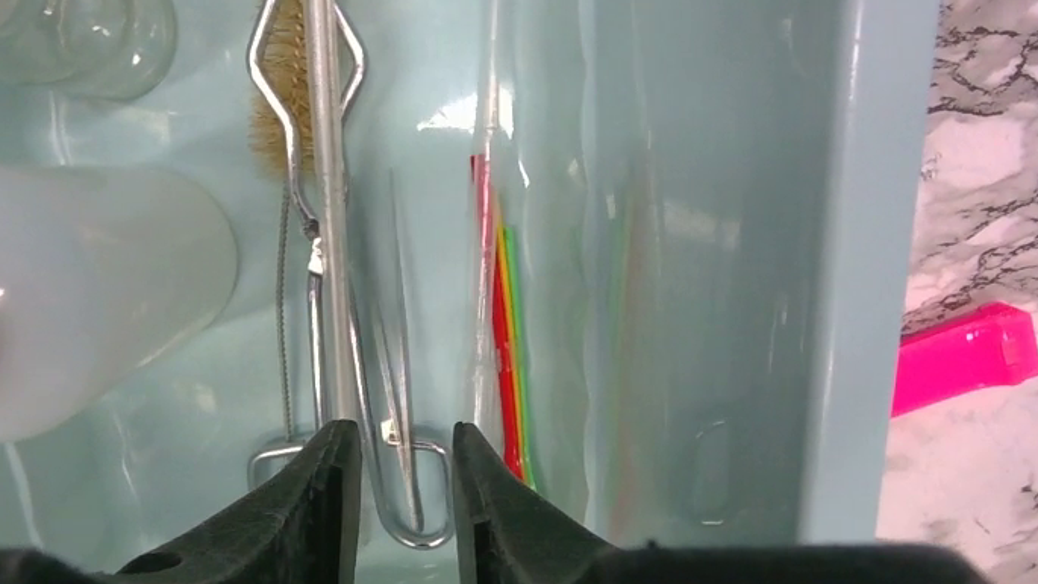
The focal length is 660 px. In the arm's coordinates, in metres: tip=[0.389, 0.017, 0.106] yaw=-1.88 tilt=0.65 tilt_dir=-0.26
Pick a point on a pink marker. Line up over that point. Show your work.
Pink marker: at (964, 357)
Spot straight below the gripper: (422, 352)
Offset right in the image ~ 0.185 m
Offset up in the image ~ -0.002 m
Image right, in the arm's axes = (cos(yaw), sin(yaw)) = (cos(-1.88), sin(-1.88)) = (-0.304, -0.953)
Image up, in the arm's axes = (-sin(yaw), cos(yaw)) = (0.953, -0.304)
Move = offset right * image right + offset up * image up = 0.185 * (-0.304, -0.953) + (-0.002) * (0.953, -0.304) = (-0.058, -0.176) m
Target = tip + move = (0.389, 0.017) + (-0.058, -0.176) = (0.331, -0.159) m
Length of the move = sqrt((-0.058)**2 + (-0.176)**2) = 0.185 m
Lined up before the move (within 0.02 m)? 0.185 >= 0.02, so no
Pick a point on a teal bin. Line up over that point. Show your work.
Teal bin: at (867, 257)
Spot straight below the gripper: (422, 352)
Offset right in the image ~ 0.063 m
Offset up in the image ~ 0.044 m
Image right, in the arm's axes = (cos(yaw), sin(yaw)) = (cos(-1.88), sin(-1.88)) = (-0.304, -0.953)
Image up, in the arm's axes = (-sin(yaw), cos(yaw)) = (0.953, -0.304)
Move = offset right * image right + offset up * image up = 0.063 * (-0.304, -0.953) + 0.044 * (0.953, -0.304) = (0.023, -0.073) m
Target = tip + move = (0.389, 0.017) + (0.023, -0.073) = (0.412, -0.056) m
Length of the move = sqrt(0.023**2 + (-0.073)**2) = 0.077 m
Lined up before the move (within 0.02 m)? 0.077 >= 0.02, so no
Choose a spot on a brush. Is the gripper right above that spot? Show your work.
Brush: at (273, 122)
Spot straight below the gripper: (422, 352)
Offset right in the image ~ -0.046 m
Offset up in the image ~ 0.076 m
Image right, in the arm's axes = (cos(yaw), sin(yaw)) = (cos(-1.88), sin(-1.88)) = (-0.304, -0.953)
Image up, in the arm's axes = (-sin(yaw), cos(yaw)) = (0.953, -0.304)
Move = offset right * image right + offset up * image up = -0.046 * (-0.304, -0.953) + 0.076 * (0.953, -0.304) = (0.086, 0.021) m
Target = tip + move = (0.389, 0.017) + (0.086, 0.021) = (0.475, 0.038) m
Length of the move = sqrt(0.086**2 + 0.021**2) = 0.089 m
Lined up (within 0.02 m)? 0.089 >= 0.02, so no
